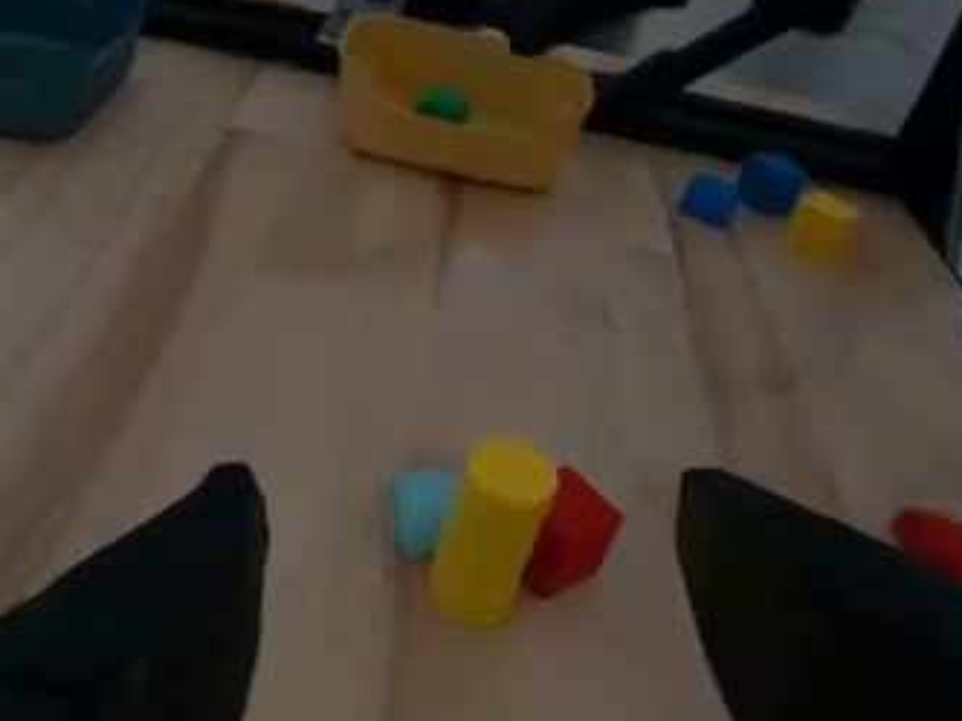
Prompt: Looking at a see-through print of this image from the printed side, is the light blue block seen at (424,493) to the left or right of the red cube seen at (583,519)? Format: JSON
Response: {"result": "left"}

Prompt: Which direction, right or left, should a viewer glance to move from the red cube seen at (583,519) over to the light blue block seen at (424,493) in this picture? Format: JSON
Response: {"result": "left"}

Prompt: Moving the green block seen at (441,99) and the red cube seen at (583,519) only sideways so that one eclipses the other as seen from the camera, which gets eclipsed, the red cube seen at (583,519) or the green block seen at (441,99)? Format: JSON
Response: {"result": "the green block"}

